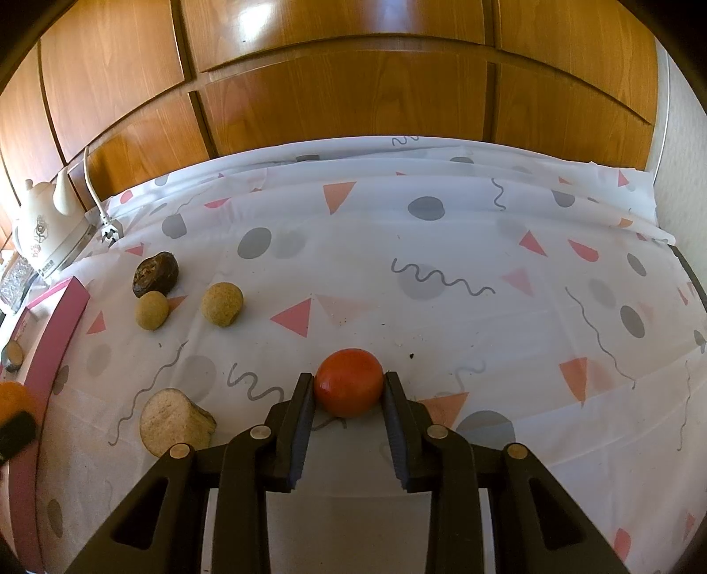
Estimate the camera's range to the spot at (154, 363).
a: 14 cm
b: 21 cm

a: 14 cm

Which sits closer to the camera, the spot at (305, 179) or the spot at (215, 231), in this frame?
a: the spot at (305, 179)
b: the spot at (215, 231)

b: the spot at (215, 231)

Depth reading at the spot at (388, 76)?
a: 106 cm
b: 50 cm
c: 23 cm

c: 23 cm

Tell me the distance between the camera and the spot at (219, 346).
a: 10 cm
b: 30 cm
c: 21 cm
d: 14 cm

d: 14 cm

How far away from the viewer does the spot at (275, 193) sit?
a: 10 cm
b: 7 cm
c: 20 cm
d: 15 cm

c: 20 cm

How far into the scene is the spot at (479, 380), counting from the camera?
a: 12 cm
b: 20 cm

a: 12 cm

